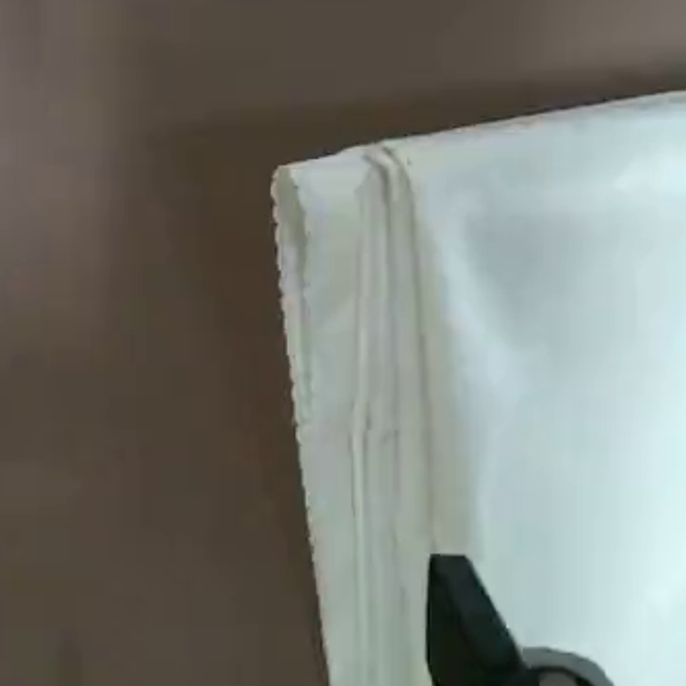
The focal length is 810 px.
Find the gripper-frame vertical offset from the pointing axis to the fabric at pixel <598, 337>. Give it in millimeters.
28mm up
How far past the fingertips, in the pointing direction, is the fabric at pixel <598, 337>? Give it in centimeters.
around 11.2cm
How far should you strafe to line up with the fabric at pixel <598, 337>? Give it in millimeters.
122mm to the right
